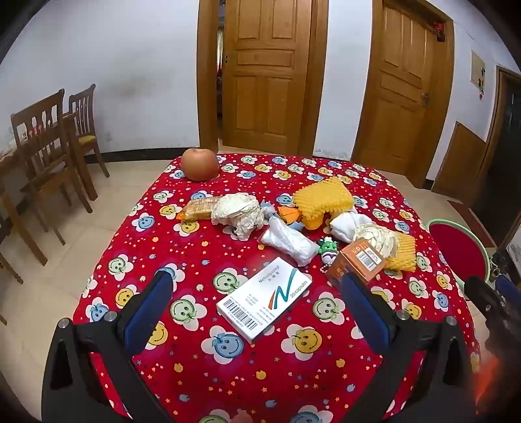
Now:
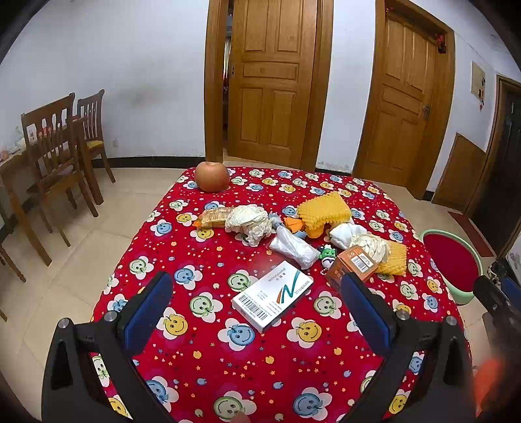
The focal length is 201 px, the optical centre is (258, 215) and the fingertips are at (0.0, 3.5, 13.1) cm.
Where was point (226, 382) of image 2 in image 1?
[211, 399]
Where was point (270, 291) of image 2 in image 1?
[261, 294]
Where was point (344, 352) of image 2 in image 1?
[348, 363]
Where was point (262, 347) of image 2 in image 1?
[253, 360]
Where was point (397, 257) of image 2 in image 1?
[406, 250]
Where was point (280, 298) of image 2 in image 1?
[272, 302]
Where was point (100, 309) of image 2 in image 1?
[79, 314]
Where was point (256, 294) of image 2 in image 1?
[244, 299]
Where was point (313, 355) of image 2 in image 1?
[312, 368]
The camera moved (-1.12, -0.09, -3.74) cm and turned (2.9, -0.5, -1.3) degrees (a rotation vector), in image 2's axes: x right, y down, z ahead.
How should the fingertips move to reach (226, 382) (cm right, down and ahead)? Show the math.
Same point in image 1: (211, 399)
Lens distortion: too large to triangulate
Depth by eye ≈ 14.0 cm
Right of the camera ≈ -3.0 cm
Down from the camera ≈ 16.0 cm
From the fingertips = (right, down, depth) − fingertips = (-3.0, 16.0, 14.0) − (0.0, 3.5, 13.1) = (-3.0, 12.5, 0.9) cm
Between the fingers? no
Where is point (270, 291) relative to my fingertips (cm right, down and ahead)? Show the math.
Same point in image 1: (261, 294)
Lens distortion: small
Corrected for the turn = (261, 294) rotated by (-2.9, 0.5, 1.3) degrees = (261, 306)
Parallax in y = 306 − 291 = 15 px
Pixels from centre = 306 − 215 = 91 px
Depth = (focal length × move down − pixels from centre × move ahead) / parallax = (201 × (-0.09) − 91 × (-3.74)) / 15 = (-18.09 − (-340.34)) / 15 = 322.25 / 15 = 21.5 cm
Right of the camera ≈ 1.4 cm
Down from the camera ≈ 8.6 cm
From the fingertips = (right, down, depth) − fingertips = (1.4, 8.6, 21.5) − (0.0, 3.5, 13.1) = (1.4, 5.1, 8.4) cm
Between the fingers? no
